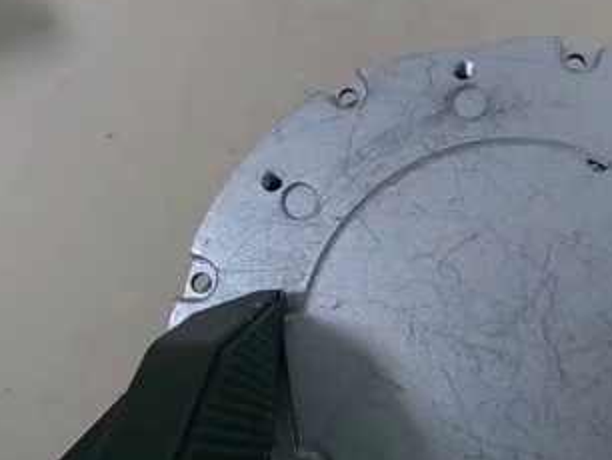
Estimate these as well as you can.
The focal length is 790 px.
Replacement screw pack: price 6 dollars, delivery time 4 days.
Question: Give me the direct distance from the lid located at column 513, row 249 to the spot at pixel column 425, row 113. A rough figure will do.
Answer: Roughly 24 mm in a straight line.

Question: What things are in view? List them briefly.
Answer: Scratched silver metal disc, black gripper finger, plain pale surface

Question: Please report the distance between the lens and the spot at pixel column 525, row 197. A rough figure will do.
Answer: 99 mm or so.

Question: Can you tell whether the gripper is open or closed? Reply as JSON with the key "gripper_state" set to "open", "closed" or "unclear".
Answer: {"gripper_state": "unclear"}

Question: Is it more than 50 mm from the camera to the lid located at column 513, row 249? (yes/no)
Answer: Yes

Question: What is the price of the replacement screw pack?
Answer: 6 dollars

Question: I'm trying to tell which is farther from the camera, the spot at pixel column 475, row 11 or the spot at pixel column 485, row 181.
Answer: My answer is the spot at pixel column 475, row 11.

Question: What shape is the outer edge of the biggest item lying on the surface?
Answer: Its outer edge is curved like part of a circle, with small notches cut into it.

